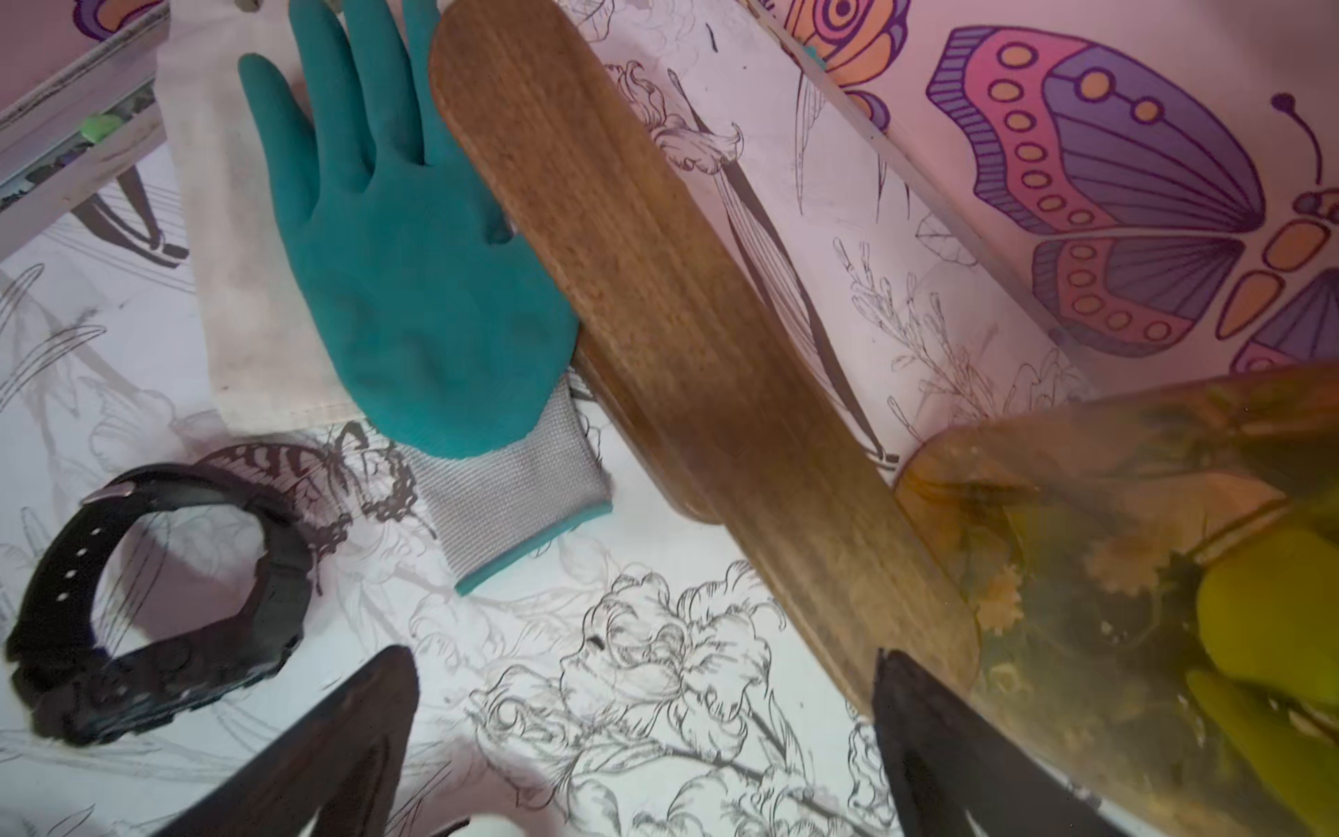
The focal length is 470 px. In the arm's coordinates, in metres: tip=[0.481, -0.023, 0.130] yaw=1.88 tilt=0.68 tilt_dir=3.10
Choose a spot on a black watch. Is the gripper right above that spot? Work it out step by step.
Black watch: at (91, 695)
Going straight down, the gripper lands at: (578, 578)
Offset right in the picture ≈ -0.138 m
Offset up in the picture ≈ -0.016 m
Picture right, in the arm's axes = (cos(yaw), sin(yaw)) = (cos(1.88), sin(1.88)) = (-0.304, 0.953)
Picture up, in the arm's axes = (-sin(yaw), cos(yaw)) = (-0.953, -0.304)
Move = offset right × picture right + offset up × picture up = -0.138 × (-0.304, 0.953) + (-0.016) × (-0.953, -0.304) = (0.057, -0.127) m
New position = tip + move = (0.481, -0.023) + (0.057, -0.127) = (0.538, -0.150) m
Length of the move = √(0.057² + (-0.127)²) = 0.139 m
Lined up (within 0.02 m)? 0.139 ≥ 0.02, so no
